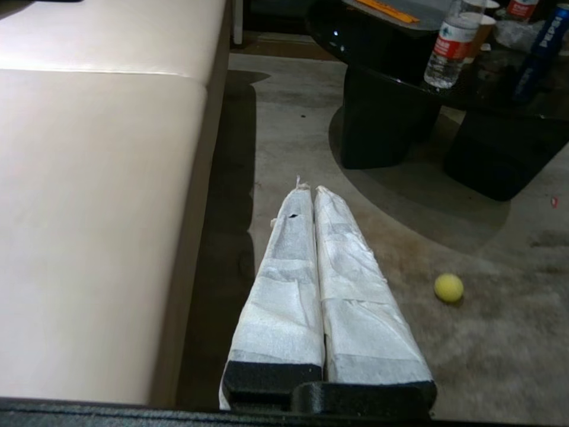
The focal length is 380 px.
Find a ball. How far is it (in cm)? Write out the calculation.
Position in the image: (448, 287)
Edges: (448, 273), (448, 304)
Apparent size = 304 − 273 = 31 px
True size ≈ 7.5 cm
Depth = focal length × true size / apparent size = 380 × 7.5 / 31 = 91.9 cm
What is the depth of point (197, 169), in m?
0.607
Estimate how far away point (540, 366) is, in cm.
83.7
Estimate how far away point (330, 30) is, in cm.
101.0
